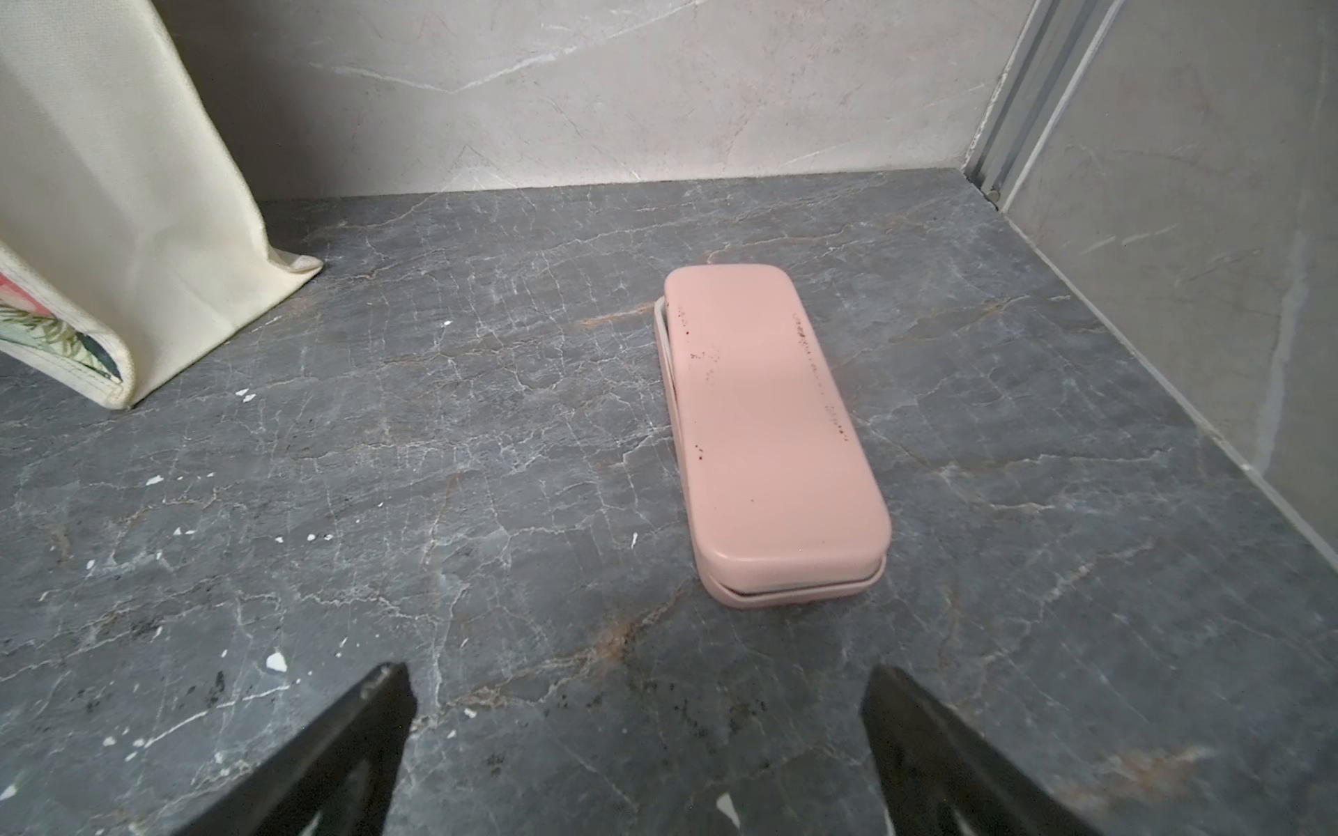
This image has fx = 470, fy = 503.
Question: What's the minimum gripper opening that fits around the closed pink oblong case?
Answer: 7.2 centimetres

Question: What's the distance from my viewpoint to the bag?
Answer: 23.7 centimetres

